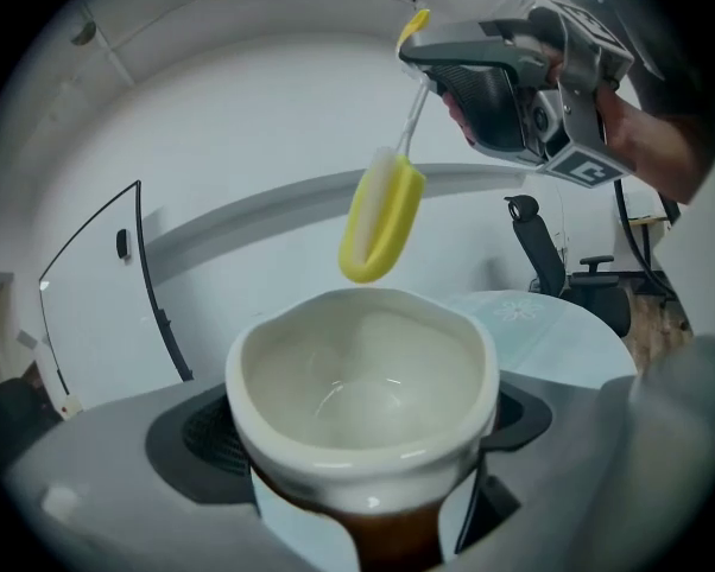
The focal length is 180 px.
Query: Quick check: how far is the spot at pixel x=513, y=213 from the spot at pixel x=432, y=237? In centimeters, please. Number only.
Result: 58.8
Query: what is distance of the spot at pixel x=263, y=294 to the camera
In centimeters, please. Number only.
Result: 89.4
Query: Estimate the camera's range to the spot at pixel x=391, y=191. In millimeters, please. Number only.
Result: 104
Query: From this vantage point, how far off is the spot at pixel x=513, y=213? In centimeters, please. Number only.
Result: 90.0
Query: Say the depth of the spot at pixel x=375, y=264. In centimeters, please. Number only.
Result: 11.2
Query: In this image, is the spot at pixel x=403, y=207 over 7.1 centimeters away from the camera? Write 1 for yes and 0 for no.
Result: 1
